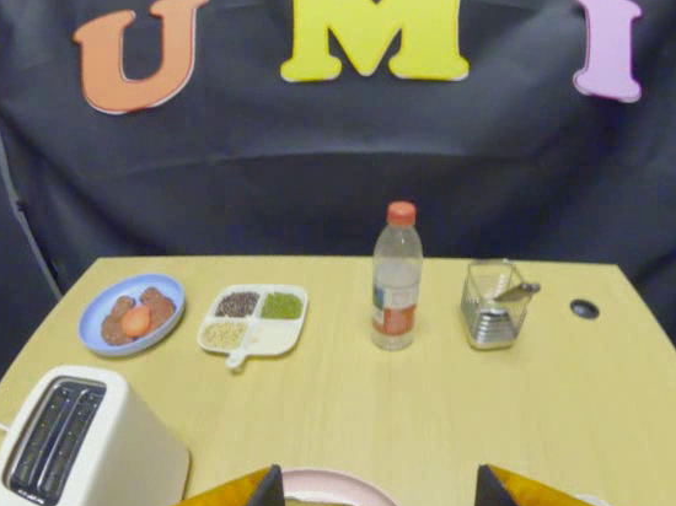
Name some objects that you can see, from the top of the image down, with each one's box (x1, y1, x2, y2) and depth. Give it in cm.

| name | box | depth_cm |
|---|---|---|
| plastic bottle | [372, 201, 423, 350] | 45.6 |
| clear glass container | [461, 259, 530, 350] | 53.3 |
| white divided tray | [198, 284, 309, 370] | 54.7 |

